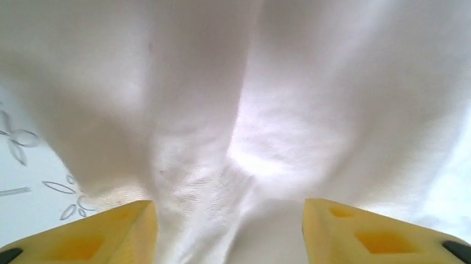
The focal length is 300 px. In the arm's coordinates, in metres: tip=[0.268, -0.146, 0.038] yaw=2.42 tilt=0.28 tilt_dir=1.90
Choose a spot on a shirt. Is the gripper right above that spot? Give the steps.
Shirt: at (207, 31)
Where the gripper would land: (212, 154)
Offset right in the image: about 0.000 m
Offset up in the image: about 0.049 m
Image right, in the arm's axes = (cos(yaw), sin(yaw)) = (cos(2.42), sin(2.42)) = (-0.751, 0.661)
Image up, in the arm's axes = (-sin(yaw), cos(yaw)) = (-0.661, -0.751)
Move = offset right * image right + offset up * image up = 0.000 * (-0.751, 0.661) + 0.049 * (-0.661, -0.751) = (-0.032, -0.037) m
New position = tip + move = (0.268, -0.146) + (-0.032, -0.037) = (0.236, -0.183) m
Distance to move = sqrt((-0.032)^2 + (-0.037)^2) = 0.049 m
Lined up (within 0.02 m)? 0.049 >= 0.02, so no
